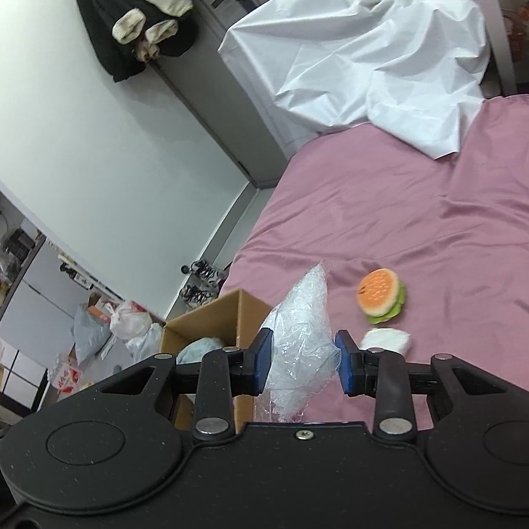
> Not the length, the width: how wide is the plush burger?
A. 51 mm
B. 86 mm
A
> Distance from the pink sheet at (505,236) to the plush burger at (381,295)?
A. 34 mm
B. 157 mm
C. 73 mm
B
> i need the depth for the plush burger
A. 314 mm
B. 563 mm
A
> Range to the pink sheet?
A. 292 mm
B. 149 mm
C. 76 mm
A
